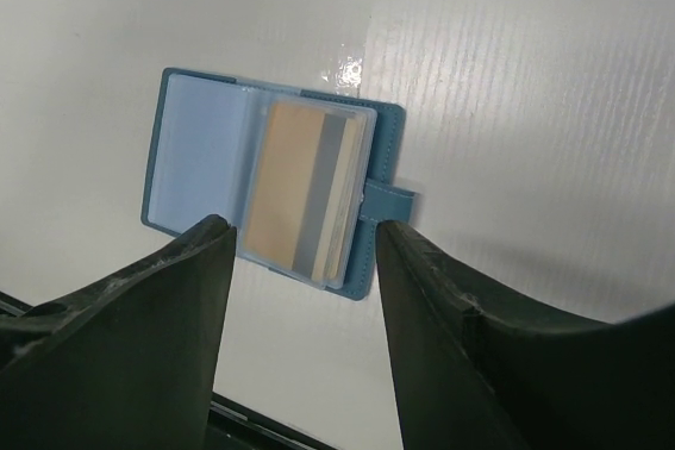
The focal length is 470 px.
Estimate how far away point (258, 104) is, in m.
0.26
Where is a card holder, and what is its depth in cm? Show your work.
Pixel: (292, 163)
Opposite edges: (266, 266), (295, 89)
Apparent size = sqrt((295 - 266)^2 + (266 - 89)^2) = 179 px
True size: about 10.1 cm
Depth = focal length * true size / apparent size = 470 * 10.1 / 179 = 26.5 cm
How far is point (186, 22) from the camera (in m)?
0.29
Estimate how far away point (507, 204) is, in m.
0.22
